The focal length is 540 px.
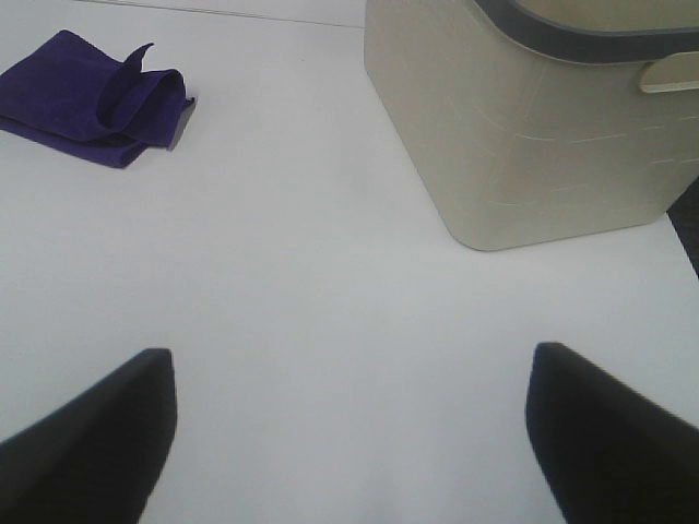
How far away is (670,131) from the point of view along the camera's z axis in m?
0.375

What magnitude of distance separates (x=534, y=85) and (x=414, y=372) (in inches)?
8.02

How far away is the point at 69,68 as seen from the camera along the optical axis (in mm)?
540

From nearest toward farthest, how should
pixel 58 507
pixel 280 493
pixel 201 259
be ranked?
1. pixel 58 507
2. pixel 280 493
3. pixel 201 259

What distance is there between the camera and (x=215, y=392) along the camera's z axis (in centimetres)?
36.8

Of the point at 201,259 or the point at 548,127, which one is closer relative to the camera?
the point at 548,127

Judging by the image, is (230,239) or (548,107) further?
(230,239)

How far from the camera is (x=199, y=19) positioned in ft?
2.135

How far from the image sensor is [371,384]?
0.377 m

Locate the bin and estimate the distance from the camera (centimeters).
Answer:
[524,121], 34.3 centimeters

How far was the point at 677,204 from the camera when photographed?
49.5 centimetres

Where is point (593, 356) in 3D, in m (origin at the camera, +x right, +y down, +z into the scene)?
(0.177, 0.082, 0.400)

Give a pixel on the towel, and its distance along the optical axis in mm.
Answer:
(93, 99), 512 mm

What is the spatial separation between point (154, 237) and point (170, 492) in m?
0.201

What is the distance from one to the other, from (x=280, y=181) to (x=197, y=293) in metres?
0.132

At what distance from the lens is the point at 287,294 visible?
16.50 inches

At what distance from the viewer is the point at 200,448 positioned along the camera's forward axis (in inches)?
13.61

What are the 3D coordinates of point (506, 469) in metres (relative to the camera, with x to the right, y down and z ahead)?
(0.098, 0.143, 0.347)

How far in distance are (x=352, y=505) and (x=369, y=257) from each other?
0.187 metres
